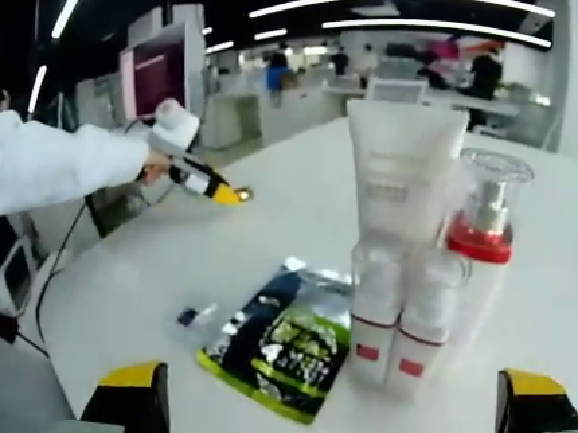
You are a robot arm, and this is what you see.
1. What's the 3D distance the spot at pixel x=366, y=16 to the spot at pixel x=481, y=16 (centimetres)?
160 cm
2. Is the spot at pixel x=481, y=16 in excess of 200 cm from the lens? Return a boolean.
True
3. Depth to the spot at pixel x=366, y=16, please. Give it in centimetres.
312 cm
4. Camera-to-spot at pixel x=503, y=338 range (centimetres)?
18 cm
5. How far does the camera sit from the spot at pixel x=346, y=84 (centimetres)?
250 cm
